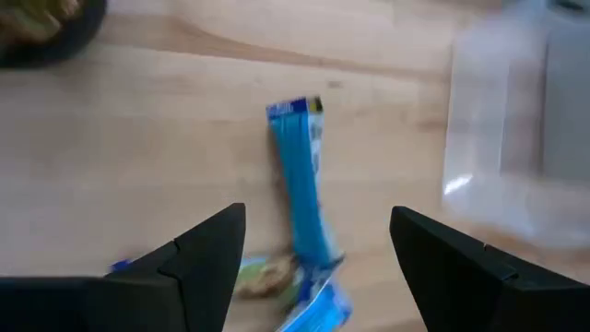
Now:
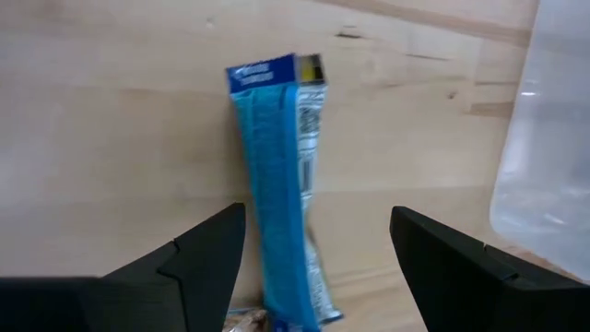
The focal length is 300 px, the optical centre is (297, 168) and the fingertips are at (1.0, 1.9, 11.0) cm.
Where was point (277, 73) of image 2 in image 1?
[295, 107]
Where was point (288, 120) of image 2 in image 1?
[304, 134]
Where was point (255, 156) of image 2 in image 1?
[285, 156]
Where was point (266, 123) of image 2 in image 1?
[291, 136]
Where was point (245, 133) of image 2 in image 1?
[279, 143]
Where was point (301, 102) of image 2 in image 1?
[311, 123]
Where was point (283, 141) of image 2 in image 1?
[302, 146]
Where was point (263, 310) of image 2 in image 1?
[292, 254]
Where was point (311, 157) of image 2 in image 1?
[318, 153]
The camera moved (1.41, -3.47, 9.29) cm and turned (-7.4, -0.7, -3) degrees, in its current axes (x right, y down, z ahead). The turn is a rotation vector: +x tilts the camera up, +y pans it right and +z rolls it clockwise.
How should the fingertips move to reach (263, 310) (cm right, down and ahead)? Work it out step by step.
In image 1: (292, 254)
Lens distortion: small
Corrected for the turn = (292, 254) rotated by (7.4, 0.7, 3) degrees = (292, 213)
Shift in y = 213 - 310 = -97 px
Pixels from centre = 213 - 168 = 45 px
Depth = (focal length × move down - pixels from centre × move ahead) / shift = (300 × (-3.47) - 45 × 9.29) / (-97) = (-1041 - 418.05) / (-97) = -1459.05 / (-97) = 15.0 cm
Right of the camera = (x - centre x) × depth / focal length = (263 - 297) × 15.0 / 300 = -1.7 cm
Down from the camera = (y - centre y) × depth / focal length = (310 - 168) × 15.0 / 300 = 7.1 cm
From the fingertips = (right, down, depth) - fingertips = (-1.7, 7.1, 15.0) - (1.0, 1.9, 11.0) = (-2.7, 5.2, 4.0) cm
Would the fingertips close on that exact spot? no
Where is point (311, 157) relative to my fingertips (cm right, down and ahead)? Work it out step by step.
In image 1: (318, 153)
Lens distortion: small
Corrected for the turn = (318, 153) rotated by (7.4, 0.7, 3) degrees = (324, 115)
Shift in y = 115 - 157 = -42 px
Pixels from centre = 115 - 168 = -53 px
Depth = (focal length × move down - pixels from centre × move ahead) / shift = (300 × (-3.47) - (-53) × 9.29) / (-42) = (-1041 - (-492.37)) / (-42) = -548.63 / (-42) = 13.1 cm
Right of the camera = (x - centre x) × depth / focal length = (311 - 297) × 13.1 / 300 = 0.6 cm
Down from the camera = (y - centre y) × depth / focal length = (157 - 168) × 13.1 / 300 = -0.5 cm
From the fingertips = (right, down, depth) - fingertips = (0.6, -0.5, 13.1) - (1.0, 1.9, 11.0) = (-0.4, -2.4, 2.1) cm
Would the fingertips close on that exact spot? no
